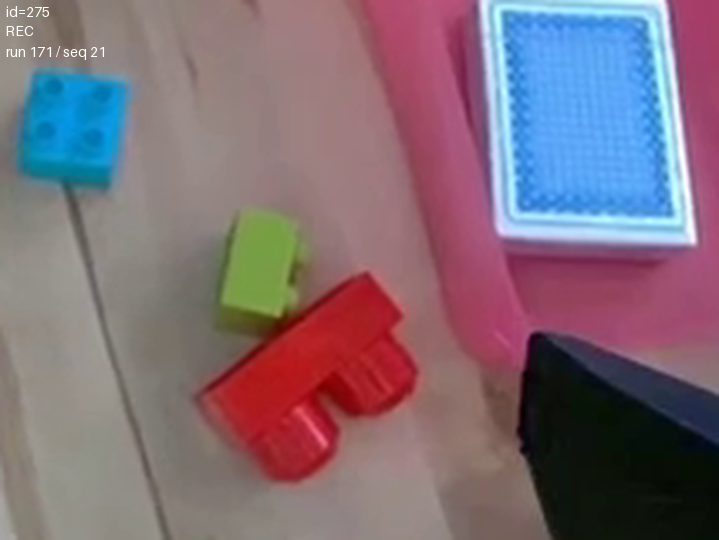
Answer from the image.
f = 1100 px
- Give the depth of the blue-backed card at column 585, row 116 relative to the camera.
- Depth: 15.5 inches.
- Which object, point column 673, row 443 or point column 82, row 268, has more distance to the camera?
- Point column 82, row 268 is further away.
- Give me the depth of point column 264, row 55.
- Looks like 15.6 inches.
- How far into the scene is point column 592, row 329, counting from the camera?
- 15.6 inches or so.
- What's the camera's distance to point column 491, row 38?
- It's roughly 15.5 inches from the lens.
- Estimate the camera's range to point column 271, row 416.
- Looks like 13.0 inches.
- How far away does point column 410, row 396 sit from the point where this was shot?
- Point column 410, row 396 sits about 14.7 inches away.
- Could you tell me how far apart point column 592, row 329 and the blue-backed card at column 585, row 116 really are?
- approx 2.8 inches
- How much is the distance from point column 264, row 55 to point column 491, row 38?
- That's roughly 3.0 inches.
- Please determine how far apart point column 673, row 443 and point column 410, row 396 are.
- roughly 11.1 inches
